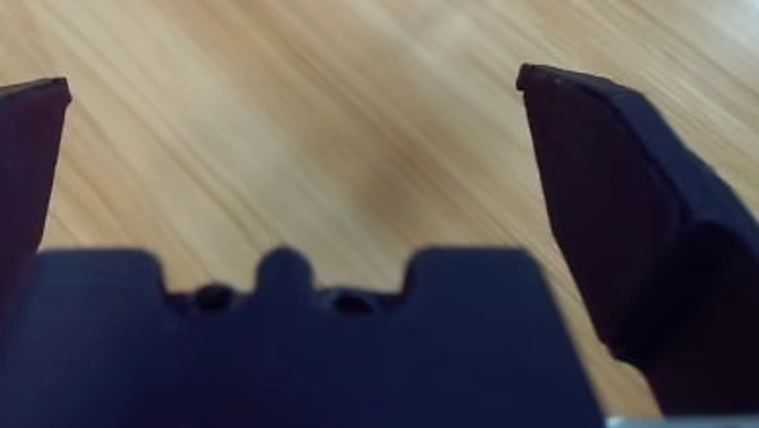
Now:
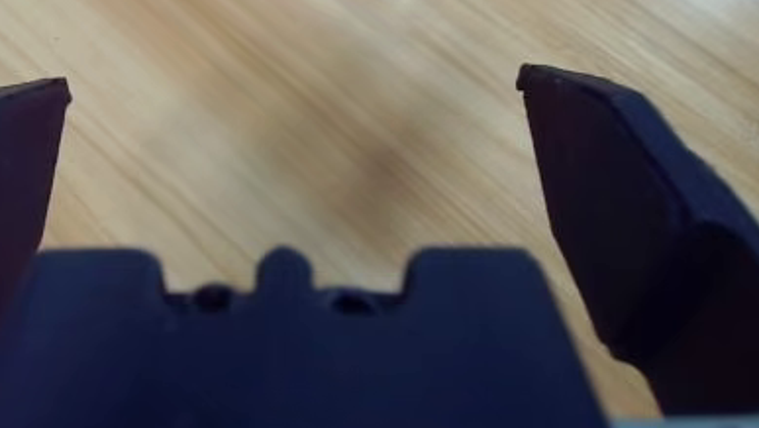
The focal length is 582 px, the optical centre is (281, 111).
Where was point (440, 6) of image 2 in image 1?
[495, 34]
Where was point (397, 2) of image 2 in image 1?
[454, 28]
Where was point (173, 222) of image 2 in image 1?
[231, 220]
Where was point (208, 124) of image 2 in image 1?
[269, 131]
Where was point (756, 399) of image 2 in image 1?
on the gripper
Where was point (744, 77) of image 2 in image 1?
out of view
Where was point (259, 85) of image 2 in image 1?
[319, 98]
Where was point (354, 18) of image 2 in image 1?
[412, 41]
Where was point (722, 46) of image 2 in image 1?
out of view
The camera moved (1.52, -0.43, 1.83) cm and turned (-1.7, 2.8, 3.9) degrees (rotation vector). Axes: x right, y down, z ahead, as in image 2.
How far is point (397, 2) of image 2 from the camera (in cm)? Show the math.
Same point in image 1: (454, 28)
Lens distortion: small
Corrected for the turn = (454, 28) rotated by (1.7, -2.8, -3.9) degrees = (418, 1)
Shift in x = 418 - 397 = 21 px
Pixels from centre = 418 - 281 = 137 px
Depth = (focal length × move right - pixels from centre × move ahead) / shift = (582 × 1.52 - 137 × 1.83) / 21 = (884.64 - 250.71) / 21 = 633.93 / 21 = 30.2 cm
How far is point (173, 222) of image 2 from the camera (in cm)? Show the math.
Same point in image 1: (231, 220)
Lens distortion: small
Corrected for the turn = (231, 220) rotated by (1.7, -2.8, -3.9) degrees = (210, 207)
Shift in x = 210 - 173 = 37 px
Pixels from centre = 210 - 281 = -71 px
Depth = (focal length × move right - pixels from centre × move ahead) / shift = (582 × 1.52 - (-71) × 1.83) / 37 = (884.64 - (-129.93)) / 37 = 1014.57 / 37 = 27.4 cm
